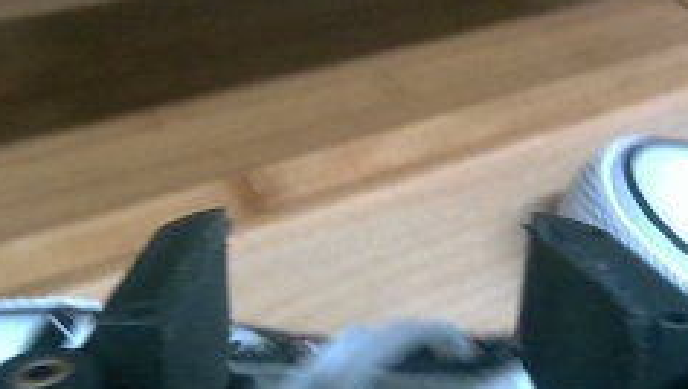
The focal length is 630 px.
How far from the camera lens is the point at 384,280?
0.225 m

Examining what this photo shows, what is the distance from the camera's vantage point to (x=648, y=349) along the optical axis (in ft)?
0.237

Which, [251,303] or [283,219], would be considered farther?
[283,219]

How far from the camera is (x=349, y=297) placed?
21.9 cm

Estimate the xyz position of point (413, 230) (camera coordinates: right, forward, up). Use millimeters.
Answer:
(27, 244, -14)

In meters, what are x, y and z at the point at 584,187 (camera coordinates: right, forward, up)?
(0.081, 0.216, 0.002)

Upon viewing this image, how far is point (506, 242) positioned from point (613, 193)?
0.048 m

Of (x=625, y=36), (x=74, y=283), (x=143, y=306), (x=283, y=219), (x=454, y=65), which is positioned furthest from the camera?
(x=625, y=36)

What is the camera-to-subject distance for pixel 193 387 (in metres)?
0.078

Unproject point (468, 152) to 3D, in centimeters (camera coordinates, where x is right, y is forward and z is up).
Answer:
(5.3, 27.3, 1.8)

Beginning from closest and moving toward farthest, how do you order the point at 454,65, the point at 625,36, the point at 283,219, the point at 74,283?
the point at 74,283, the point at 283,219, the point at 454,65, the point at 625,36

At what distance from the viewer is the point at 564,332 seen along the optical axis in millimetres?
90

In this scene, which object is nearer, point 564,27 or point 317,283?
point 317,283

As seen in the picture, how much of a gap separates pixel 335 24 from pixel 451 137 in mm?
103

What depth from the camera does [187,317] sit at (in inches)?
3.03

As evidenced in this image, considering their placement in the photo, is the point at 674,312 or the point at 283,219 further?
the point at 283,219

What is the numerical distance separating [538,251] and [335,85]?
0.690 feet

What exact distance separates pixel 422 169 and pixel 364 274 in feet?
0.196

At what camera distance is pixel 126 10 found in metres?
0.327

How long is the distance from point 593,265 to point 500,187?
182mm

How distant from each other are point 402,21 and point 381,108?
0.075m

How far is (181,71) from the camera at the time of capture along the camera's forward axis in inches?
11.60

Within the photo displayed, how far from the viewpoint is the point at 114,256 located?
211 mm
